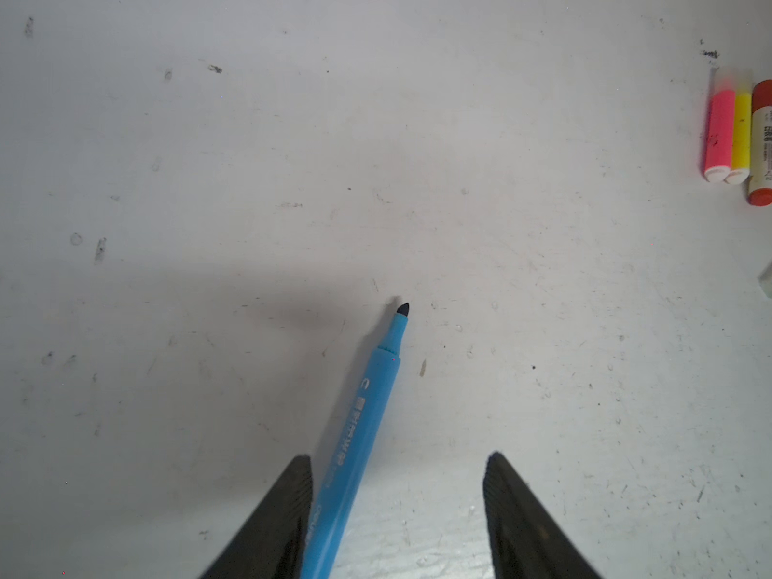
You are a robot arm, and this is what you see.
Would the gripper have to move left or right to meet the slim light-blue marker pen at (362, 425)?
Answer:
Left, judging by the image.
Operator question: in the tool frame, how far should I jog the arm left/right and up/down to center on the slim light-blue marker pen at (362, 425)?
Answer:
It's 1.5 cm left and 3.0 cm down in the gripper's frame.
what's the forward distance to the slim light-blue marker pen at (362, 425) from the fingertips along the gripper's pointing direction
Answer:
Roughly 4.0 cm ahead of the tips.
